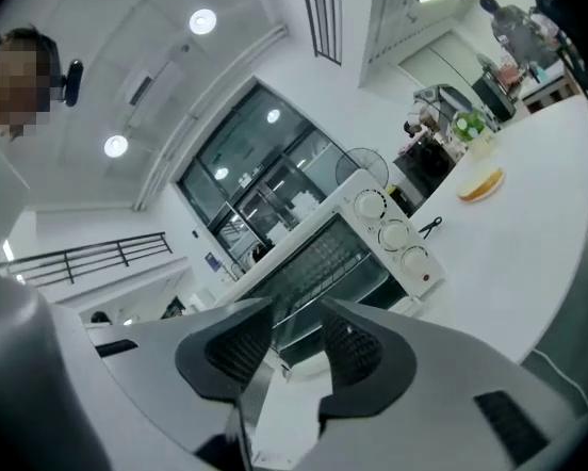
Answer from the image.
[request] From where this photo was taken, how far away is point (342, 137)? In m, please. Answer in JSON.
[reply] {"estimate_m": 2.552}
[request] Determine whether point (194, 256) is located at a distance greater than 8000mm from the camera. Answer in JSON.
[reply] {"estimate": false}
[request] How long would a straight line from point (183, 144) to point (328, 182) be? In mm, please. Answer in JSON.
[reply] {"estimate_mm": 3694}
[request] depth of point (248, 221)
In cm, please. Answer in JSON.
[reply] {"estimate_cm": 350.1}
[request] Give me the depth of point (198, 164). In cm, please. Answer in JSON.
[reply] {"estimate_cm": 361.0}
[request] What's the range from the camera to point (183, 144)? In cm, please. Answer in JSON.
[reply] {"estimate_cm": 322.0}
